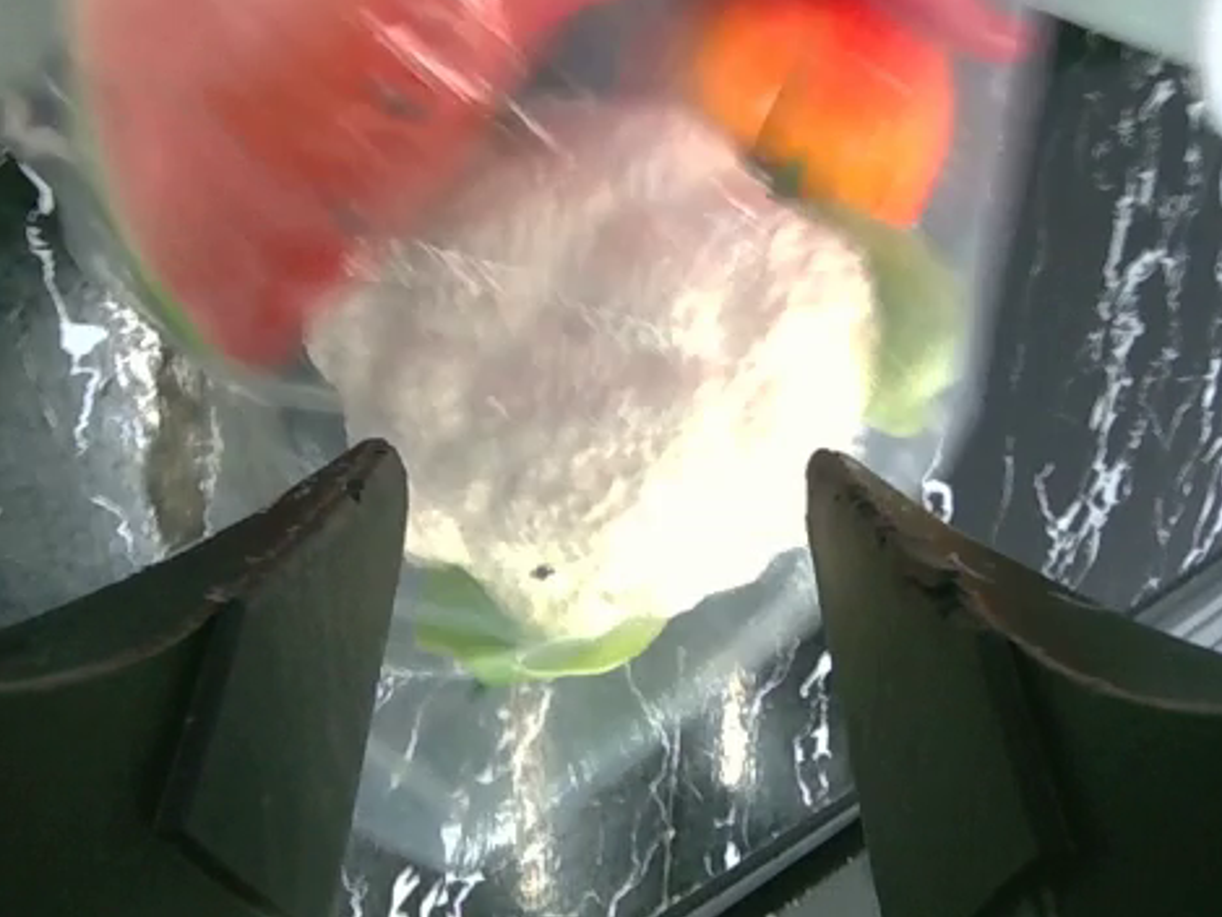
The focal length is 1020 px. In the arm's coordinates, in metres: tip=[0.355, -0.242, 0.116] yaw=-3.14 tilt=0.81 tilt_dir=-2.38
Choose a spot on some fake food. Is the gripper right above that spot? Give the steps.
Fake food: pixel (595, 350)
Going straight down, the gripper lands at: (522, 408)
Error right in the image ≈ 0.011 m
Error up in the image ≈ 0.010 m
Image right, in the arm's axes = (cos(yaw), sin(yaw)) = (cos(-3.14), sin(-3.14)) = (-1.000, -0.002)
Image up, in the arm's axes = (-sin(yaw), cos(yaw)) = (0.002, -1.000)
Move = error right * image right + error up * image up = 0.011 * (-1.000, -0.002) + 0.010 * (0.002, -1.000) = (-0.011, -0.010) m
New position = tip + move = (0.355, -0.242) + (-0.011, -0.010) = (0.344, -0.252) m
Distance to move = sqrt((-0.011)^2 + (-0.010)^2) = 0.015 m
Lined up (within 0.02 m)? 0.015 < 0.02, so yes
